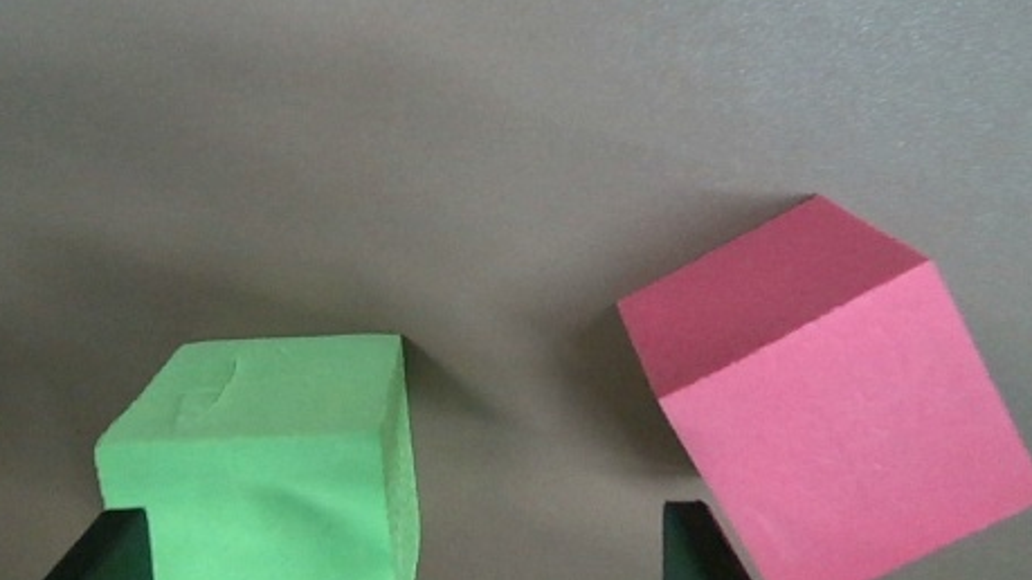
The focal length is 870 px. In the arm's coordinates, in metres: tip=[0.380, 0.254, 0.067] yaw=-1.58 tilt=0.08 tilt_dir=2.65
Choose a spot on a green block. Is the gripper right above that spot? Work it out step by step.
Green block: pixel (273, 511)
Going straight down, the gripper lands at: (432, 371)
Error right in the image ~ -0.029 m
Error up in the image ~ -0.005 m
Image right, in the arm's axes = (cos(yaw), sin(yaw)) = (cos(-1.58), sin(-1.58)) = (-0.009, -1.000)
Image up, in the arm's axes = (-sin(yaw), cos(yaw)) = (1.000, -0.009)
Move = error right * image right + error up * image up = -0.029 * (-0.009, -1.000) + (-0.005) * (1.000, -0.009) = (-0.005, 0.029) m
Goal = tip + move = (0.380, 0.254) + (-0.005, 0.029) = (0.375, 0.283) m
Length of the move = sqrt((-0.005)**2 + 0.029**2) = 0.029 m
Lined up (within 0.02 m)? 0.029 >= 0.02, so no
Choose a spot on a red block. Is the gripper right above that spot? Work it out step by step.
Red block: pixel (833, 399)
Going straight down, the gripper lands at: (432, 371)
Error right in the image ~ 0.084 m
Error up in the image ~ 0.017 m (measured parallel to the ground, though from here the point appears below the landing spot)
Image right, in the arm's axes = (cos(yaw), sin(yaw)) = (cos(-1.58), sin(-1.58)) = (-0.009, -1.000)
Image up, in the arm's axes = (-sin(yaw), cos(yaw)) = (1.000, -0.009)
Move = error right * image right + error up * image up = 0.084 * (-0.009, -1.000) + 0.017 * (1.000, -0.009) = (0.016, -0.084) m
Goal = tip + move = (0.380, 0.254) + (0.016, -0.084) = (0.396, 0.170) m
Length of the move = sqrt(0.016**2 + (-0.084)**2) = 0.086 m
Lined up (within 0.02 m)? 0.086 >= 0.02, so no
